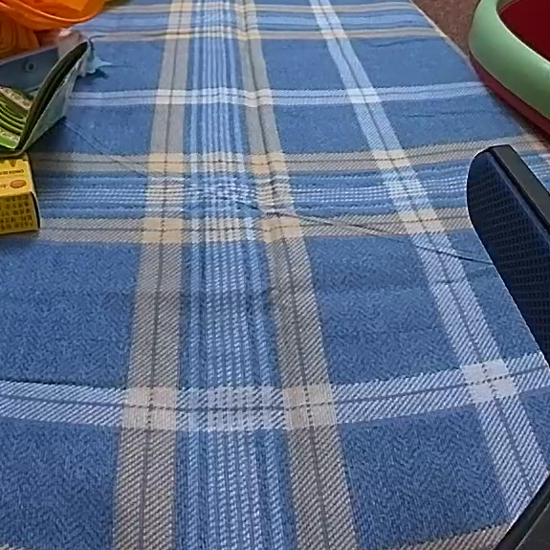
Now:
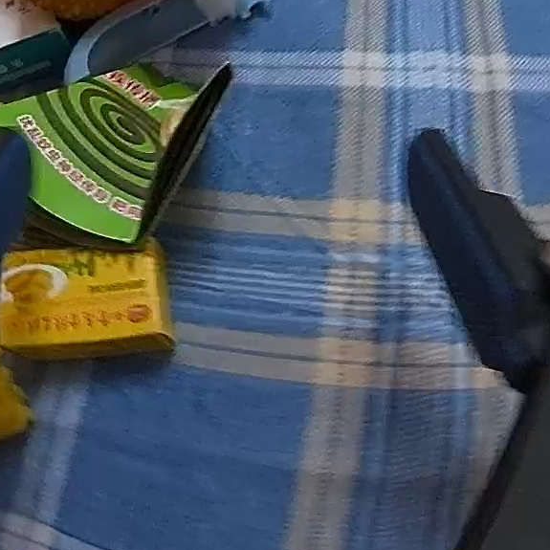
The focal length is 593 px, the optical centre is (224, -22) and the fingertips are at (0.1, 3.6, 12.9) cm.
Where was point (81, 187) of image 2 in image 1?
out of view
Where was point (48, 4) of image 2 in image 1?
out of view
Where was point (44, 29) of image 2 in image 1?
out of view
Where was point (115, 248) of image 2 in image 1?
[2, 154]
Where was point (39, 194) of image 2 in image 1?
out of view
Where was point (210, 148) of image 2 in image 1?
[65, 131]
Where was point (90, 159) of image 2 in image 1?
out of view
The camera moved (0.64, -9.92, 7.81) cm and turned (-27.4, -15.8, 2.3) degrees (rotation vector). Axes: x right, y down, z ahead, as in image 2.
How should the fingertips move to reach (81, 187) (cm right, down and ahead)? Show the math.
In image 1: out of view, so can't triangulate
Depth ≈ 13.9 cm
Right of the camera ≈ -3.6 cm
Down from the camera ≈ 5.2 cm
From the fingertips = (right, down, depth) - fingertips = (-3.6, 5.2, 13.9) - (0.1, 3.6, 12.9) = (-3.7, 1.6, 1.0) cm
Between the fingers? no
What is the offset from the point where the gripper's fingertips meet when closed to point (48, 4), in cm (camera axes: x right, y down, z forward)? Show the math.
In image 1: out of view, so can't triangulate
Depth ≈ 17.5 cm
Right of the camera ≈ -5.4 cm
Down from the camera ≈ 0.8 cm
From the fingertips = (right, down, depth) - fingertips = (-5.4, 0.8, 17.5) - (0.1, 3.6, 12.9) = (-5.5, -2.8, 4.6) cm
Between the fingers? no
